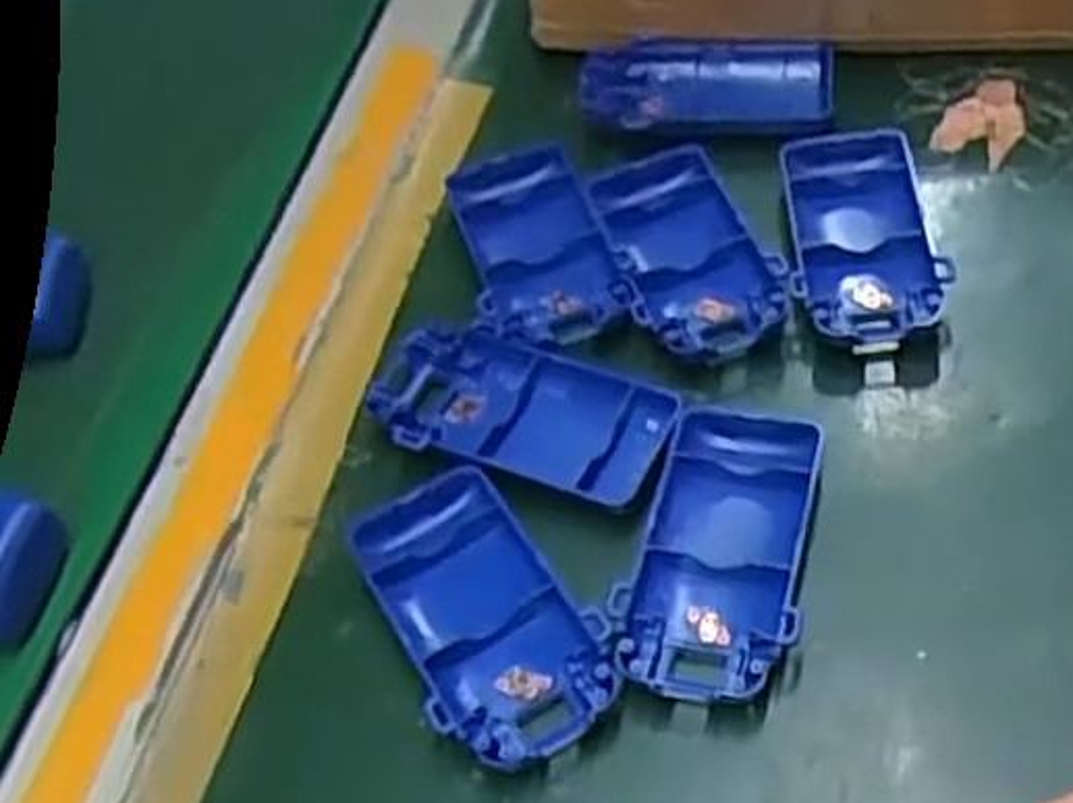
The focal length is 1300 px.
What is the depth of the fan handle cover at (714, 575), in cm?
37.1
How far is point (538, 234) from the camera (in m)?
0.438
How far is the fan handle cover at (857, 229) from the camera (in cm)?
43.8
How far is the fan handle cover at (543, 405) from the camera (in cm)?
40.1
